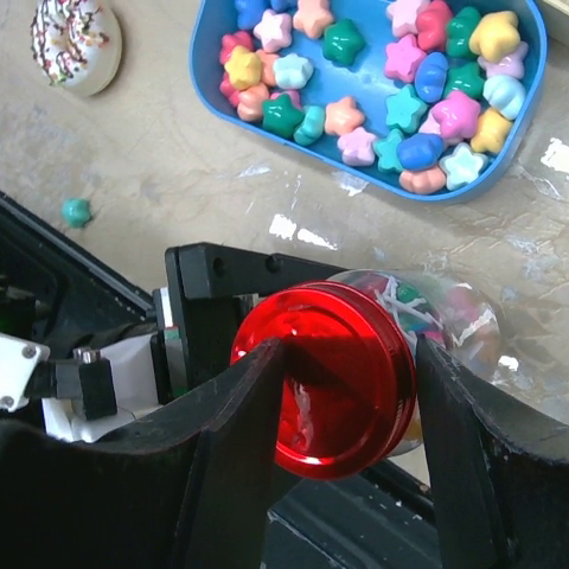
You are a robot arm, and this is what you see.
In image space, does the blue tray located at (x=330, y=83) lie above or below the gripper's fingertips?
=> Above.
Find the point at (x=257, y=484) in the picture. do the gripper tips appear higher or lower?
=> Higher.
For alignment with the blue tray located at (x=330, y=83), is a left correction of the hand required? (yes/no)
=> Yes.
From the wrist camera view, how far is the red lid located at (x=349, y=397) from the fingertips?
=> Approximately 1.7 cm.
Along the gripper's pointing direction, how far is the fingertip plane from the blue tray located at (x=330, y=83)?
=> Approximately 18.5 cm.
